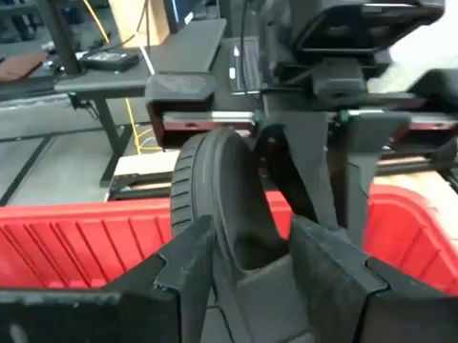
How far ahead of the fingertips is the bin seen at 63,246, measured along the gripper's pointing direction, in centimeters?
~23.8 cm.
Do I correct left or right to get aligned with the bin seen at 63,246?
Left.
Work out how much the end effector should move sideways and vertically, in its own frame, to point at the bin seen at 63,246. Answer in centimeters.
21.5 cm to the left and 16.3 cm down.
